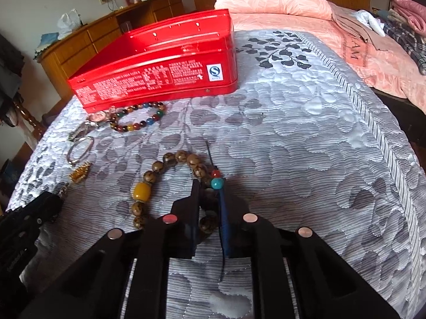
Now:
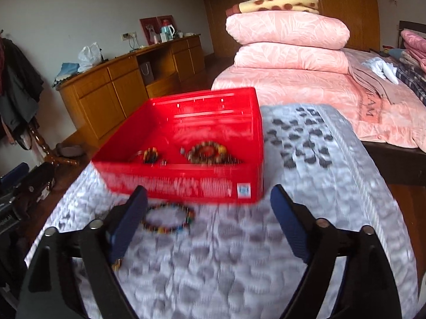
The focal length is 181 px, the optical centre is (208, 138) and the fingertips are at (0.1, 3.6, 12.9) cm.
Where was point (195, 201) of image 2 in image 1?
[167, 99]
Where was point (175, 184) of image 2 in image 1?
[145, 77]
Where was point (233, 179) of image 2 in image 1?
[202, 60]
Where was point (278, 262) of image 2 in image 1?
[260, 142]
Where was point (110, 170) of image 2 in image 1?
[84, 82]
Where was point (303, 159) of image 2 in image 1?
[280, 61]
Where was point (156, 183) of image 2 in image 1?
[127, 82]
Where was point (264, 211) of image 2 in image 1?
[239, 98]
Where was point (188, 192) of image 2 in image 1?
[159, 83]
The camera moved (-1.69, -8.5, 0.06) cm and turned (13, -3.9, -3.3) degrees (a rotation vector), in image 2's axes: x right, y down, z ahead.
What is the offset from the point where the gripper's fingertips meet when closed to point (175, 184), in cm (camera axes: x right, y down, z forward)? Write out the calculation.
Match in image 1: (145, 77)
Lens distortion: too large to triangulate
Depth ≈ 20.7 cm
Right of the camera ≈ -4.0 cm
Down from the camera ≈ 5.5 cm
From the fingertips = (right, down, depth) - fingertips = (-4.0, 5.5, 20.7) - (0.1, 3.6, 12.9) = (-4.1, 1.9, 7.8) cm
Is that point where the fingertips would close? no
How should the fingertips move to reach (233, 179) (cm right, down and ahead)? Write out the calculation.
Match in image 1: (202, 60)
Lens distortion: too large to triangulate
Depth ≈ 18.5 cm
Right of the camera = (x - centre x) × depth / focal length = (233 - 208) × 18.5 / 181 = 2.6 cm
Down from the camera = (y - centre y) × depth / focal length = (179 - 138) × 18.5 / 181 = 4.2 cm
From the fingertips = (right, down, depth) - fingertips = (2.6, 4.2, 18.5) - (0.1, 3.6, 12.9) = (2.5, 0.6, 5.6) cm
Is that point where the fingertips would close? no
